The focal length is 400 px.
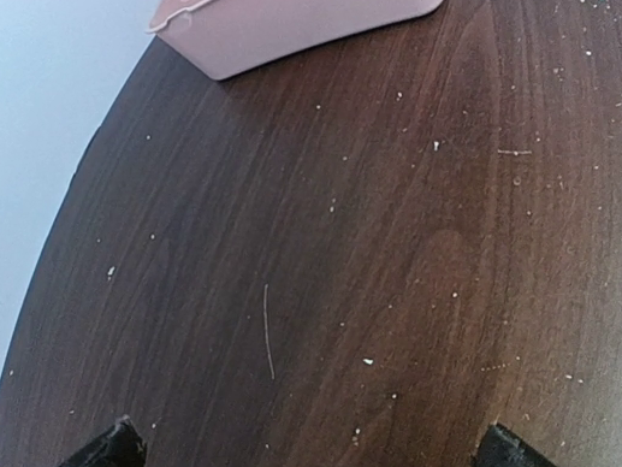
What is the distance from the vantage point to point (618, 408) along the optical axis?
124 mm

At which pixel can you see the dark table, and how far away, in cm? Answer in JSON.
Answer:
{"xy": [389, 244], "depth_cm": 20.7}

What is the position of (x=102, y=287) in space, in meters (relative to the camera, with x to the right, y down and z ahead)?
(-0.178, 0.045, 0.313)

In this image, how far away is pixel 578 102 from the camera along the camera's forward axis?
18.3 centimetres

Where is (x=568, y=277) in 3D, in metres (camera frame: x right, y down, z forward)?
(0.116, 0.019, 0.157)

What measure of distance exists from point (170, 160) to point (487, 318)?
278 mm

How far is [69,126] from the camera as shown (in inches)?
16.67

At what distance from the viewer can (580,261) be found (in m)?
0.157

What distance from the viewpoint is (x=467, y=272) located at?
181mm

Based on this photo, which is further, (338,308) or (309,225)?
(309,225)

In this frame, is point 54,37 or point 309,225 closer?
point 309,225

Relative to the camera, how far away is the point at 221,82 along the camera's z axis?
13.57 inches

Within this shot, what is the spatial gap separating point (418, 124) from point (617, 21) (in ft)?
0.521

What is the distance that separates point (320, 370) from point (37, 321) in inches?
13.22

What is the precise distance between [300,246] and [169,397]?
0.130 m

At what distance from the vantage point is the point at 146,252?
0.300m

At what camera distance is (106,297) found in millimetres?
306

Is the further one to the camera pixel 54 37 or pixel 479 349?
pixel 54 37
